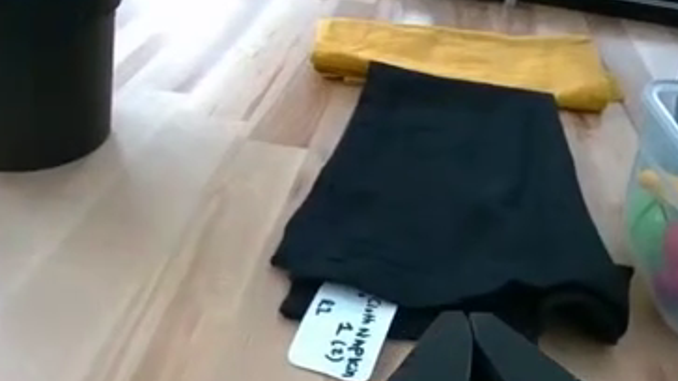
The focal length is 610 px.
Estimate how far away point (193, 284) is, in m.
0.268
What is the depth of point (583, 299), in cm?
25.3
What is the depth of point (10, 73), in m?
0.272
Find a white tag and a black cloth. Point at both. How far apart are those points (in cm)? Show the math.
White tag: at (337, 344), depth ~ 25.1 cm
Black cloth: at (441, 223), depth ~ 31.6 cm
Offset across the image ~ 6.9 cm
Depth offset = 31.6 - 25.1 = 6.5 cm
Distance = sqrt(offset across the image**2 + depth offset**2) = sqrt(6.9**2 + 6.5**2) = 9.5 cm
